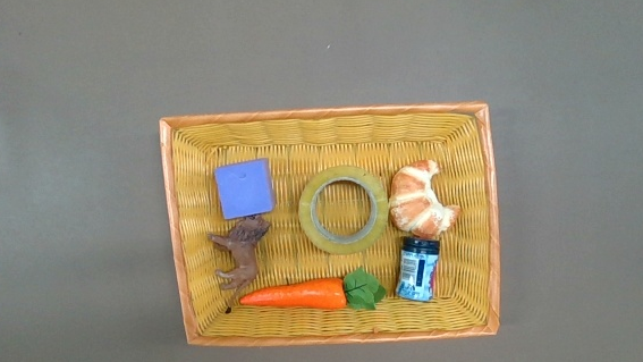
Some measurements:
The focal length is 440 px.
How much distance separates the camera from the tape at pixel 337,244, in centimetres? 56.7 cm
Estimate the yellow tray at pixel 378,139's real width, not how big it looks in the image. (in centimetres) 39.6 cm
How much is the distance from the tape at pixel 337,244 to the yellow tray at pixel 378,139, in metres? 0.147 m
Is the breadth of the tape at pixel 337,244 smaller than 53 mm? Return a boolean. false
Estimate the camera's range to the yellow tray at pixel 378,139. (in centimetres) 57.0 cm
